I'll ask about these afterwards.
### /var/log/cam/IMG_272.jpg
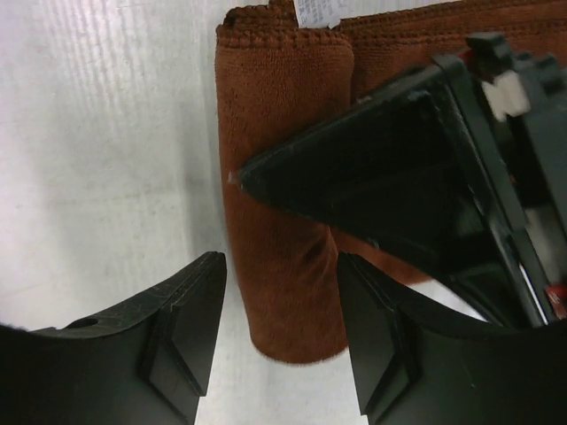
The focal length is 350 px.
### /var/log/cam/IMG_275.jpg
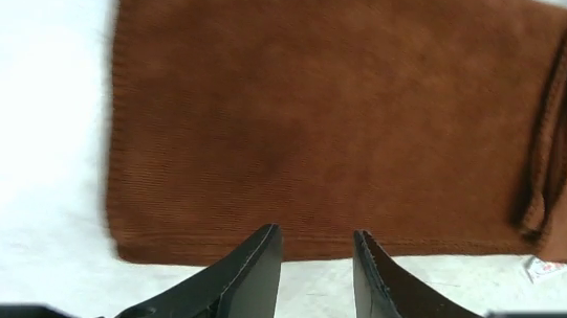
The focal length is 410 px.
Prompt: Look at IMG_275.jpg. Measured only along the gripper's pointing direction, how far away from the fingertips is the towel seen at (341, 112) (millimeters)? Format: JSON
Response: {"answer_mm": 77}

